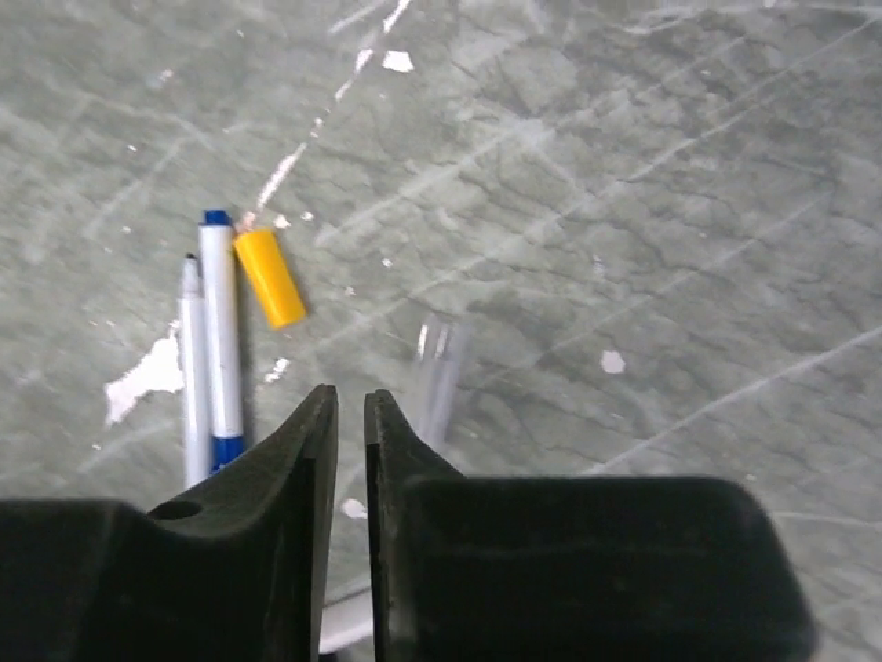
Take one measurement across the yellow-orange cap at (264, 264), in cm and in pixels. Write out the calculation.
Actual span ≈ 3.1 cm
Endpoints: (250, 230), (290, 324)
Span in pixels = √((290 − 250)² + (324 − 230)²) = 102 px
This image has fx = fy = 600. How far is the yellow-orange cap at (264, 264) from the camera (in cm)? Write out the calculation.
Depth = focal length × actual span ÷ span in pixels = 600 × 3.1 ÷ 102 = 18.2 cm
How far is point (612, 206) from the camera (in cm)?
17.8
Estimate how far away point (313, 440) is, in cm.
11.6
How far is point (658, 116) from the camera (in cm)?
17.3
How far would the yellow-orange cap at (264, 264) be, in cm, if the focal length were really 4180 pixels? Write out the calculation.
Depth = focal length × actual span ÷ span in pixels = 4180 × 3.1 ÷ 102 = 127.0 cm
